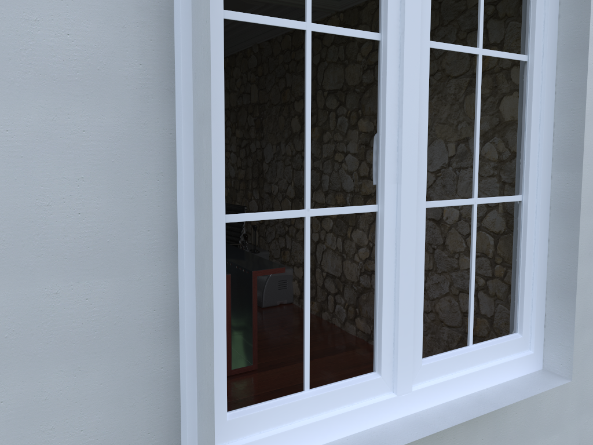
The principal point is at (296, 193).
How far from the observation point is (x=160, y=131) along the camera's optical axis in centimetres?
140

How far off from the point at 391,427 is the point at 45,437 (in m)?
1.04

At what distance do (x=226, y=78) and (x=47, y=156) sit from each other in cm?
552

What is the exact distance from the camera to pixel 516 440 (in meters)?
2.31

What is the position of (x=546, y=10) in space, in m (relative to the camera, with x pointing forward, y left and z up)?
(1.99, -0.97, 0.71)

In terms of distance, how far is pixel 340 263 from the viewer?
15.0ft

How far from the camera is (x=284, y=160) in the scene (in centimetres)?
538

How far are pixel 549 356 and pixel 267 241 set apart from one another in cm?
391

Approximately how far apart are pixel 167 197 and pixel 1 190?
0.40 meters

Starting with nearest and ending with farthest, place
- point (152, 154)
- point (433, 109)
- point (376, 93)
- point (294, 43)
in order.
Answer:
point (152, 154) → point (433, 109) → point (376, 93) → point (294, 43)

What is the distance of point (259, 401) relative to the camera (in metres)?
3.25

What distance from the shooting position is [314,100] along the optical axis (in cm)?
482

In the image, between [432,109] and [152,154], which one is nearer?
[152,154]

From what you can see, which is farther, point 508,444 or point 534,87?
point 508,444

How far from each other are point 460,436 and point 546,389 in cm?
41

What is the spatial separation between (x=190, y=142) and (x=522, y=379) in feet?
5.36

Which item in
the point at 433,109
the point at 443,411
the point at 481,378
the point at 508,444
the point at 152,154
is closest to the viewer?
the point at 152,154

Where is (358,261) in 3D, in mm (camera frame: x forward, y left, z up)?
(4338, -522, -568)

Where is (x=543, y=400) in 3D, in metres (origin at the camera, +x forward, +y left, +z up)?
(2.39, -1.15, -0.96)

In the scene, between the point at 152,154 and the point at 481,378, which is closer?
the point at 152,154

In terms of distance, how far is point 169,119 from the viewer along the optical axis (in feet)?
4.62

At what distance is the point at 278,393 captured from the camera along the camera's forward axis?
11.1 ft

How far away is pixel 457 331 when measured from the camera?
11.2ft
